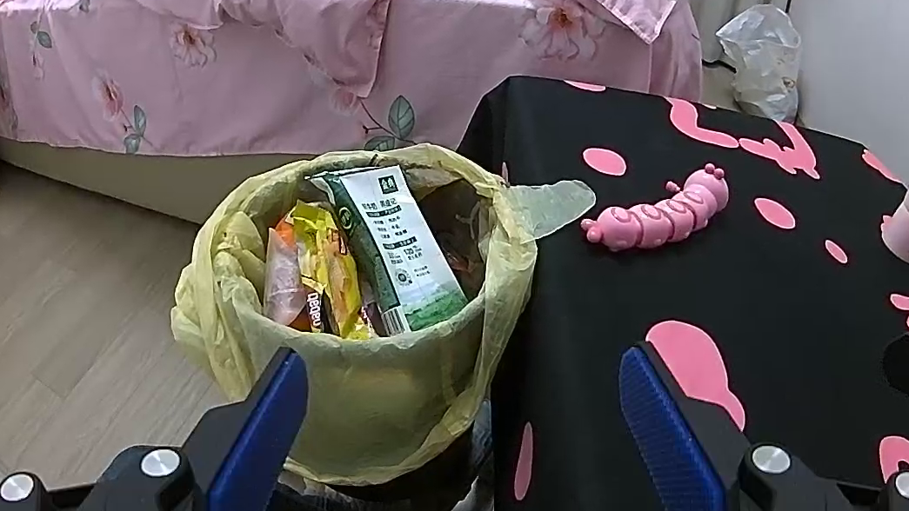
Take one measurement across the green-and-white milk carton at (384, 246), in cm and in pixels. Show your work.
True size ≈ 6.2 cm
Edges: (355, 258), (430, 228)
Size in the image = sqrt((430 - 355)^2 + (258 - 228)^2) = 81 px
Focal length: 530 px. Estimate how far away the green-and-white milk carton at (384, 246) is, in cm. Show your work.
Distance = focal length * true size / size in the image = 530 * 6.2 / 81 = 40.6 cm
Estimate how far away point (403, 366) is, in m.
0.303
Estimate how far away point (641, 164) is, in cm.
44.9
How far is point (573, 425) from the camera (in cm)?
24.6
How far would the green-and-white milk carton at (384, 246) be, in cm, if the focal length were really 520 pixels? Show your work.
Distance = focal length * true size / size in the image = 520 * 6.2 / 81 = 39.8 cm
